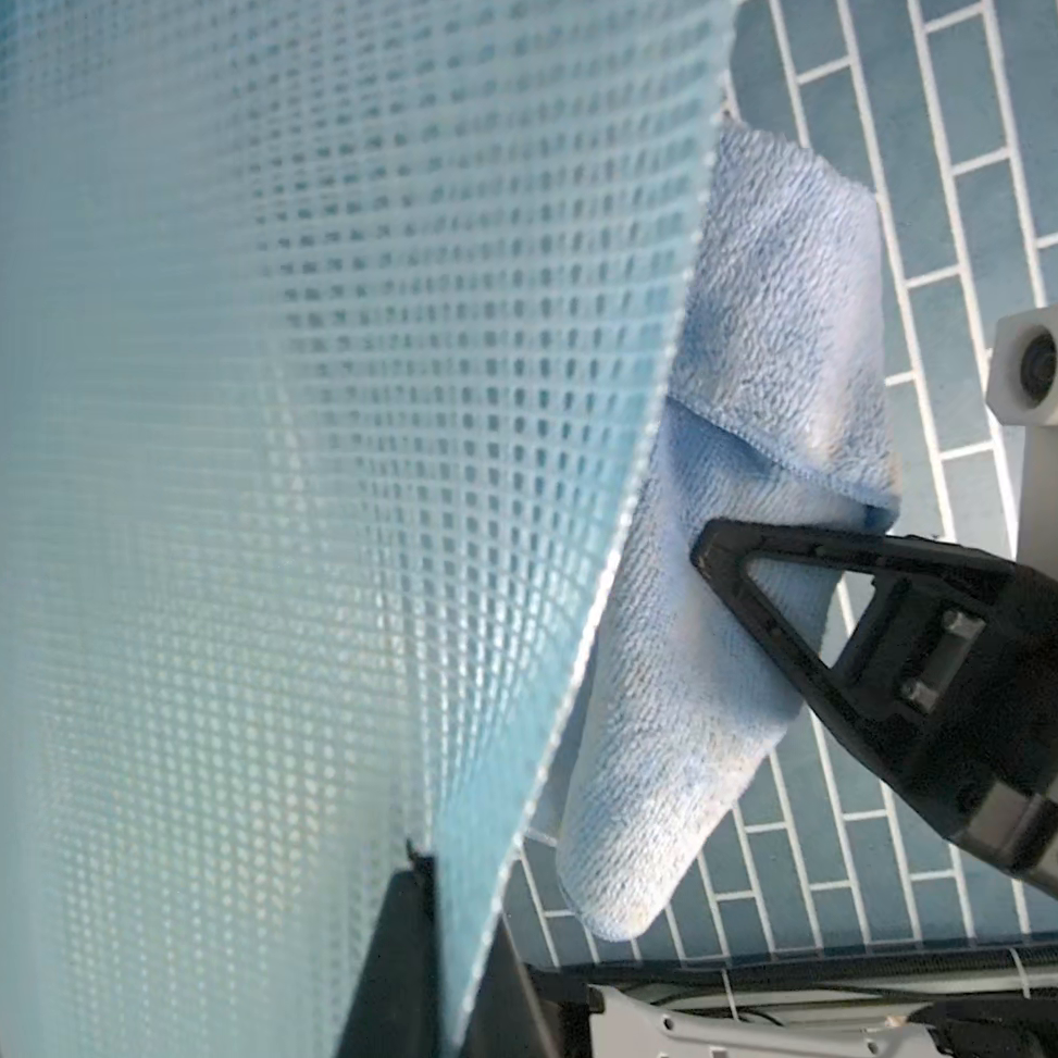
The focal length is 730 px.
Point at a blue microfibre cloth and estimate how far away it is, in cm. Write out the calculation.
Location: (774, 414)
Opposite edges: (644, 930), (846, 179)
Apparent size = √((846 − 644)² + (930 − 179)²) = 778 px
Real size ≈ 22.6 cm
Depth = focal length × real size ÷ apparent size = 730 × 22.6 ÷ 778 = 21.2 cm
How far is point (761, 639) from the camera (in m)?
0.225
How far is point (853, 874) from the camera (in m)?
0.640
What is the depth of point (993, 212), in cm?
51.8
